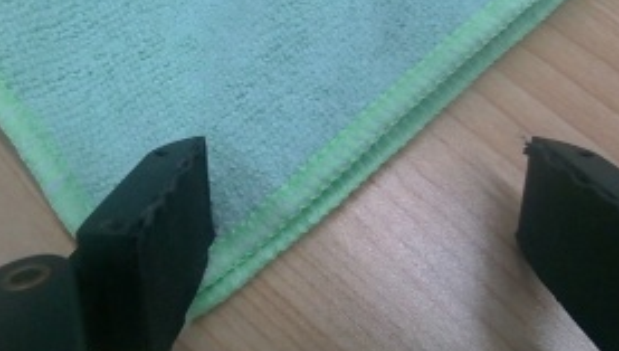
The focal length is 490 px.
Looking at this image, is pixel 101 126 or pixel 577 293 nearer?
pixel 577 293

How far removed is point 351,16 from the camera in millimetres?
121

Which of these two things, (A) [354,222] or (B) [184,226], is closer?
(B) [184,226]

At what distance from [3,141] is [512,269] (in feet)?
0.381

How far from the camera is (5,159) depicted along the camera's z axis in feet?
0.372

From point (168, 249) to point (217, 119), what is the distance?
35 millimetres

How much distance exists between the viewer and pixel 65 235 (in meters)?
0.099

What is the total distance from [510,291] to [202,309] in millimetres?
64

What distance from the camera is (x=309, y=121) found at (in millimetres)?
111

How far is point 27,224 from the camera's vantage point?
10.9cm

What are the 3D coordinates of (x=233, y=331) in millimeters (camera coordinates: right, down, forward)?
(-15, 32, 102)

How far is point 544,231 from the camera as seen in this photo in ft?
0.271

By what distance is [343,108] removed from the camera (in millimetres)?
112

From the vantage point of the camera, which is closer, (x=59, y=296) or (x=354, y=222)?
(x=59, y=296)

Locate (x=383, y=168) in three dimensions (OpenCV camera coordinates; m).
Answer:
(0.017, -0.002, 0.112)

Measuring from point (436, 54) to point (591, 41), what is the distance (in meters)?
0.045

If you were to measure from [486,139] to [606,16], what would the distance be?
0.052 meters

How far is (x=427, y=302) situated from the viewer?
10.2 centimetres

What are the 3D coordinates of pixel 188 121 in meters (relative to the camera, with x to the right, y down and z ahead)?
(-0.024, -0.011, 0.099)

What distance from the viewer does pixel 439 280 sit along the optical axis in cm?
10.3

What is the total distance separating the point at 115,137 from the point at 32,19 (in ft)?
0.122
